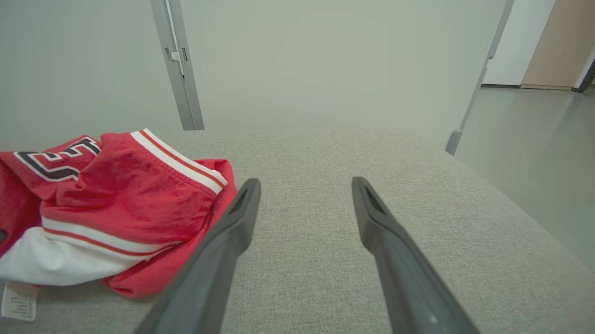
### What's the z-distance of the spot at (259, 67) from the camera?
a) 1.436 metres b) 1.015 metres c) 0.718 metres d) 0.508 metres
c) 0.718 metres

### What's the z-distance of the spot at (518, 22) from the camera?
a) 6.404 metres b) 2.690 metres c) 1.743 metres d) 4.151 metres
b) 2.690 metres

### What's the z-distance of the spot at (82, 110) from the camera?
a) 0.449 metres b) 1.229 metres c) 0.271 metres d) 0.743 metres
d) 0.743 metres

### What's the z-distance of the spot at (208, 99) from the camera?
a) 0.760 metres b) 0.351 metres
a) 0.760 metres

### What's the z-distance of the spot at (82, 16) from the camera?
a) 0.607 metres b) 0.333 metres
a) 0.607 metres

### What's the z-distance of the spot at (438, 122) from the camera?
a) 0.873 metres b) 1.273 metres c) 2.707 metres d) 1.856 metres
a) 0.873 metres

